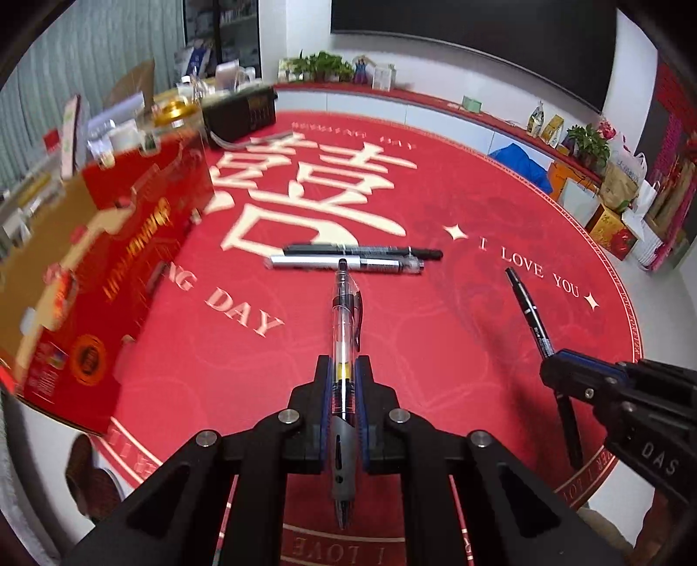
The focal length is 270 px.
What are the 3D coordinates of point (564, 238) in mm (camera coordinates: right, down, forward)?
(321, -85, 280)

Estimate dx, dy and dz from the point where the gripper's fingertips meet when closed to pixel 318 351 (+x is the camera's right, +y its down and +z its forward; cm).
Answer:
(-1.5, 0.1, 4.6)

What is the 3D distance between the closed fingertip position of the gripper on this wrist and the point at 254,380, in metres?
0.068

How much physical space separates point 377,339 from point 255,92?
0.485 meters

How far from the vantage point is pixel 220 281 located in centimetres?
20.9

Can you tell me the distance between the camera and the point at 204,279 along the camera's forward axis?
0.689ft

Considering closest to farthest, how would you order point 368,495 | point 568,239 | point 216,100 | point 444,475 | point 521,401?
point 444,475 < point 368,495 < point 521,401 < point 568,239 < point 216,100

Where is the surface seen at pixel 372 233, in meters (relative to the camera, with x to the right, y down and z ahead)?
(0.029, -0.061, 0.250)

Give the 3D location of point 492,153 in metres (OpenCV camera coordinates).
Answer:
(0.833, -0.794, 1.156)

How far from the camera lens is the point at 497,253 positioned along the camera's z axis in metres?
0.243

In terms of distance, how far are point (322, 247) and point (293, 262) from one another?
0.027 m

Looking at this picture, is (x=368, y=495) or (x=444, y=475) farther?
(x=368, y=495)

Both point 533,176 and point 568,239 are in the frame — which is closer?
point 568,239

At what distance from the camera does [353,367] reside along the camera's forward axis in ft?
0.394

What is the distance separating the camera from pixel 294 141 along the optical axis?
0.393 metres

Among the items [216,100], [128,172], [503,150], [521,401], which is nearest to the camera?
[521,401]

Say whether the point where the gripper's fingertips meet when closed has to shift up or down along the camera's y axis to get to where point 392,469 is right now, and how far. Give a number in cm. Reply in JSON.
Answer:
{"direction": "down", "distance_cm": 1.7}

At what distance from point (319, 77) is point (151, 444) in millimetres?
2193

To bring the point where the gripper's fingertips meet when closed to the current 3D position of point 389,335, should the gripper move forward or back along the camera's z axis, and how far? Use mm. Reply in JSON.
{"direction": "forward", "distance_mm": 55}

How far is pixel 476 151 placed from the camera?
426 millimetres

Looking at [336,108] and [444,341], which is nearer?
[444,341]

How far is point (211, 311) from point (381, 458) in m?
0.173

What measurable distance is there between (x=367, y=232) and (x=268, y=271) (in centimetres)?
10.1

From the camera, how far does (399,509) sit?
11.6cm

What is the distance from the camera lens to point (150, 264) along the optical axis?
7.31 inches

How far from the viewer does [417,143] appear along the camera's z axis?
1.355ft

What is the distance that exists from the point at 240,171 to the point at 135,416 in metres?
0.325
